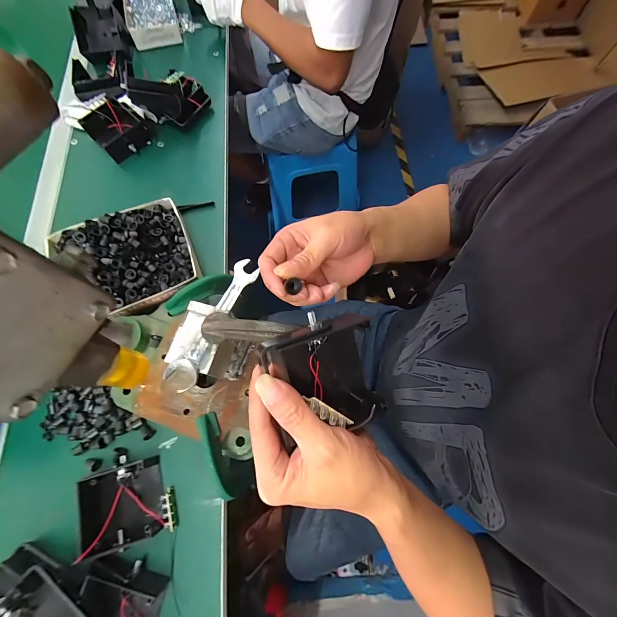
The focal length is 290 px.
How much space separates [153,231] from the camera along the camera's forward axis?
0.462 m

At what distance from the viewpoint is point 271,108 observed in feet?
2.488

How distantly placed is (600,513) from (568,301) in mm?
128

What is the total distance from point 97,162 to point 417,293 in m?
1.011

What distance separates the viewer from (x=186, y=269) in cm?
45.3

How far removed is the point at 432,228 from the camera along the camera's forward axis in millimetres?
368

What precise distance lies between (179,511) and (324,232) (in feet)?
1.283

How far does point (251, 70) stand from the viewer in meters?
0.940

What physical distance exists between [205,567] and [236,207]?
1.076m

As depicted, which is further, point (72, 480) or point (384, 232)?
point (72, 480)

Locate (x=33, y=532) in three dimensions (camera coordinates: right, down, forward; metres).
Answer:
(-0.345, 0.281, 0.368)

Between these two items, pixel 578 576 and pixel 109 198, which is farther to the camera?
pixel 109 198

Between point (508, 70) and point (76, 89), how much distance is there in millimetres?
1923

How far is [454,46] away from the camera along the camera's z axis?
1.561 meters

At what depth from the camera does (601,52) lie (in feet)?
4.946

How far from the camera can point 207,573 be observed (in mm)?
365

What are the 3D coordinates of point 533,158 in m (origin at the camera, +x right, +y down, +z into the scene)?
(0.184, -0.123, 0.240)

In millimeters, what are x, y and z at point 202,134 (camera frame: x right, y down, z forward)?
(-213, -349, 591)

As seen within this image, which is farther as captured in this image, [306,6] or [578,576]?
[306,6]

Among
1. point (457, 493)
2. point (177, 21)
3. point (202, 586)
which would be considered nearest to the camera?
point (457, 493)

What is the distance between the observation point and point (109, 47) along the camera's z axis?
611 millimetres

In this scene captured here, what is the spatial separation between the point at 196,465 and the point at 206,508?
5.4cm

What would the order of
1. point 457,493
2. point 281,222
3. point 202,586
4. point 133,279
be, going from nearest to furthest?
point 457,493 < point 202,586 < point 133,279 < point 281,222
